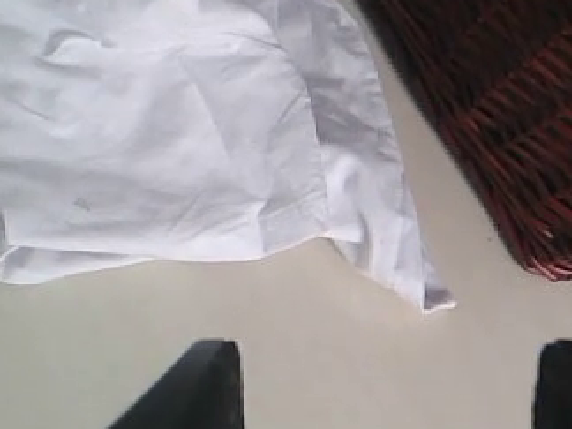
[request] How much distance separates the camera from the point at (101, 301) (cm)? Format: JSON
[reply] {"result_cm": 47.5}
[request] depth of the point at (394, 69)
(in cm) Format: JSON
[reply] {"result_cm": 60.2}
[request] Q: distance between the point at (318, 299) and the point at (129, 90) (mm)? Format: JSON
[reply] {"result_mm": 165}
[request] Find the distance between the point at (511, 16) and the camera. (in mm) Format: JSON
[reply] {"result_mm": 486}
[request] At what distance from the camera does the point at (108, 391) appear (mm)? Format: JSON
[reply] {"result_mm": 460}
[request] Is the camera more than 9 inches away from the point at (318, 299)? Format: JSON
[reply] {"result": true}
